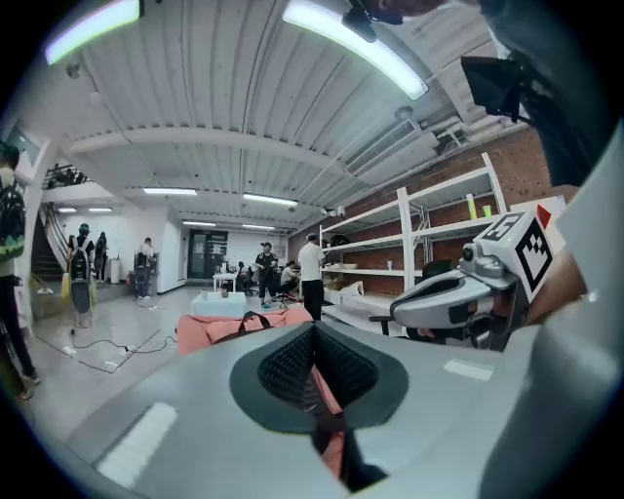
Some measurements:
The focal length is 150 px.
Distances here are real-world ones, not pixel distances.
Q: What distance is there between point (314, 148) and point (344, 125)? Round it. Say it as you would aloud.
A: sixty-five centimetres
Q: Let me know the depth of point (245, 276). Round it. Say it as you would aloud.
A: four hundred eighty-two centimetres
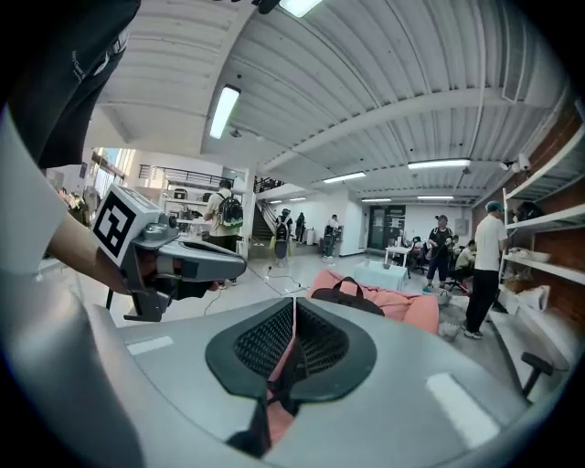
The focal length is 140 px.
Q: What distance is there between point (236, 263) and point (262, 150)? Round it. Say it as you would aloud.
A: three hundred seventy-six centimetres
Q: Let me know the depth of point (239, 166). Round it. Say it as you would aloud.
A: three hundred sixty-three centimetres
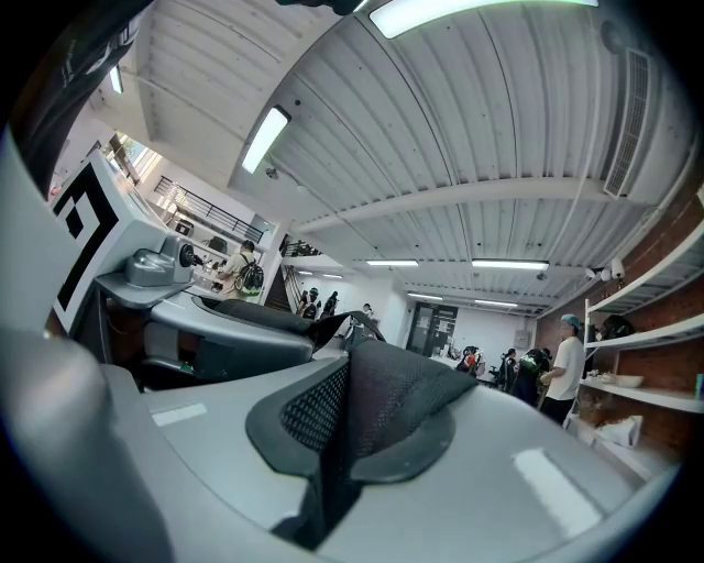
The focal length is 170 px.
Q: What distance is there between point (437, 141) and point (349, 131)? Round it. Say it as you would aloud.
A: ninety-two centimetres
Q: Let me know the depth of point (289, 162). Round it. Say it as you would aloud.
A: two hundred eight centimetres
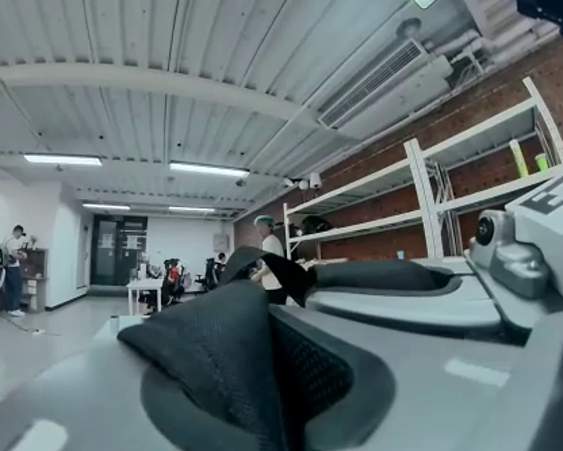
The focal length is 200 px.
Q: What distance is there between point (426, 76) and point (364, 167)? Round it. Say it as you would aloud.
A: one hundred forty-two centimetres
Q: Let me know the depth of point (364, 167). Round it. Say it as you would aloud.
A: two hundred seventy centimetres
